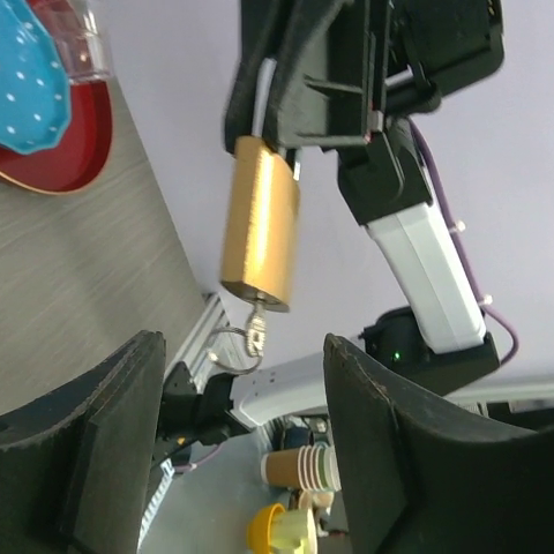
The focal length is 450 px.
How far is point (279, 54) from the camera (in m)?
0.16
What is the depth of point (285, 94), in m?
0.15
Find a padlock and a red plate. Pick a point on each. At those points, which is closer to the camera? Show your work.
Padlock: at (264, 199), depth ≈ 15.1 cm
Red plate: at (61, 170), depth ≈ 56.5 cm
Depths: 15.1 < 56.5
Closer to the camera: padlock
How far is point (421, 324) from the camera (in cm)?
44.2
